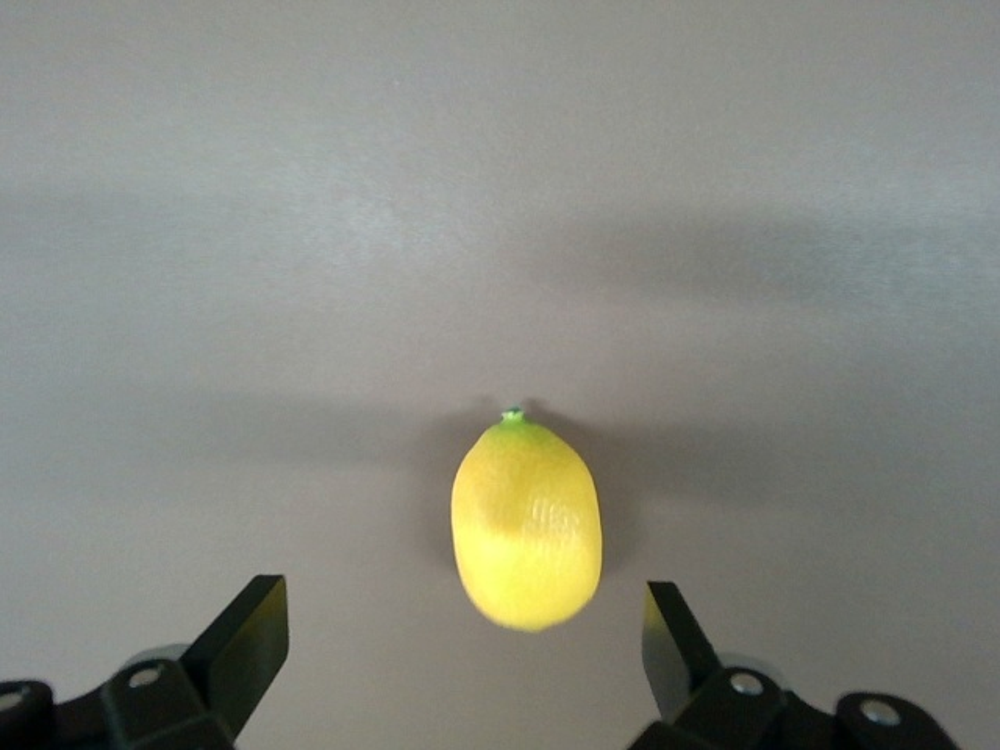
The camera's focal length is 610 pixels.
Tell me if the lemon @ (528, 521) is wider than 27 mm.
Yes
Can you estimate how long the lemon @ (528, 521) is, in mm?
My estimate is 91 mm.
